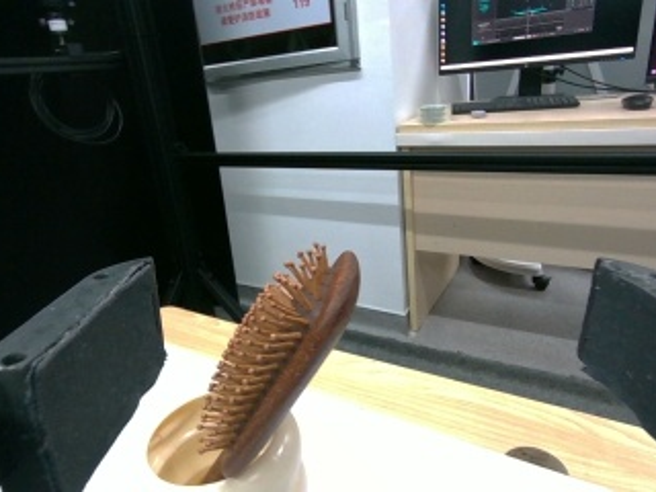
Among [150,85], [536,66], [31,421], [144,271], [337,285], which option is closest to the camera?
[31,421]

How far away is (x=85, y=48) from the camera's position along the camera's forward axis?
4.218 ft

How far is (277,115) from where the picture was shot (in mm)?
1499

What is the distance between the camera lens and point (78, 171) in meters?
1.369

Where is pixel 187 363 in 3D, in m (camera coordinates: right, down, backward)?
(-0.160, 0.134, -0.506)

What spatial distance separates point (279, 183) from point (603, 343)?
5.140 ft

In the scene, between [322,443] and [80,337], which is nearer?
[80,337]

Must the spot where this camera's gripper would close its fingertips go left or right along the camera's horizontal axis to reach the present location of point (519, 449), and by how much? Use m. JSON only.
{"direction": "right", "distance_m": 0.152}

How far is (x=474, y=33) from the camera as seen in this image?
148.5 centimetres

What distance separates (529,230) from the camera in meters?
1.291

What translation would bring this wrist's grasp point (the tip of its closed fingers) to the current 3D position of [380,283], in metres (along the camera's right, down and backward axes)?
(0.175, 0.128, -1.464)

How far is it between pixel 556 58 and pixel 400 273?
846 mm

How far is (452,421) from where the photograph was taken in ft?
1.344

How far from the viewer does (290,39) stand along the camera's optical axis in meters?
1.360

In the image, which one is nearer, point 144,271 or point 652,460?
point 144,271

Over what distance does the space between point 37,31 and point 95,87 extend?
0.202 meters

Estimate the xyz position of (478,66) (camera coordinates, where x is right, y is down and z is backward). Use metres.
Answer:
(0.516, -0.614, -1.517)

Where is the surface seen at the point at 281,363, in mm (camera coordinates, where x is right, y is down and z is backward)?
(-21, 54, -203)

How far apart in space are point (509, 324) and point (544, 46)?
0.932 m

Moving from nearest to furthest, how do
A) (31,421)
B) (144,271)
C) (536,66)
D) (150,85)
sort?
(31,421), (144,271), (150,85), (536,66)

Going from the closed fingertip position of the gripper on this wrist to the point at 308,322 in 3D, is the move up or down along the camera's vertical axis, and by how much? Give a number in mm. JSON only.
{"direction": "down", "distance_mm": 27}

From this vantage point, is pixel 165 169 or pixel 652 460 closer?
pixel 652 460

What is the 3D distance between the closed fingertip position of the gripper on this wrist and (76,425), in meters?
0.069

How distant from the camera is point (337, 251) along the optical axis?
1603mm

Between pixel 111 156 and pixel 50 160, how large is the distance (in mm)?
188

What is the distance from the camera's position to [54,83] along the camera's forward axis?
1278mm

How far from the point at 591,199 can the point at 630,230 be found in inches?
4.96
